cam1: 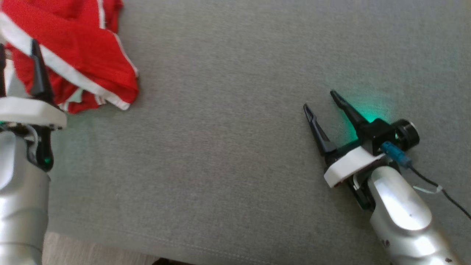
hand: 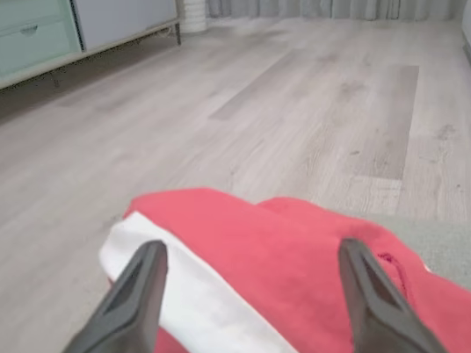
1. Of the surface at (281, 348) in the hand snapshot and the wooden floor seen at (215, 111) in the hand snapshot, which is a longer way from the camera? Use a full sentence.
Looking at the surface at (281, 348) in the hand snapshot and the wooden floor seen at (215, 111) in the hand snapshot, the one further back is the wooden floor seen at (215, 111) in the hand snapshot.
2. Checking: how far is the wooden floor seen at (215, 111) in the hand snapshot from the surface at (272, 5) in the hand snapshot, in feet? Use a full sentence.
The Euclidean distance from the wooden floor seen at (215, 111) in the hand snapshot to the surface at (272, 5) in the hand snapshot measures 7.5 feet.
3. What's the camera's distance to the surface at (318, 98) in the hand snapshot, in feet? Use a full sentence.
From the look of it, the surface at (318, 98) in the hand snapshot is 5.9 feet from the camera.
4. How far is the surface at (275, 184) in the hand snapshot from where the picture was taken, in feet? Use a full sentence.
The picture puts the surface at (275, 184) in the hand snapshot at a depth of 3.9 feet.
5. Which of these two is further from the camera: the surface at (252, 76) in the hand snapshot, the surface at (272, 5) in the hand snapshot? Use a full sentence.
Of the surface at (252, 76) in the hand snapshot and the surface at (272, 5) in the hand snapshot, the more distant from the viewpoint is the surface at (272, 5) in the hand snapshot.
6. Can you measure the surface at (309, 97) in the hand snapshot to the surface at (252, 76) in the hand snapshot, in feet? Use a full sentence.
The distance of the surface at (309, 97) in the hand snapshot from the surface at (252, 76) in the hand snapshot is about 1.4 feet.
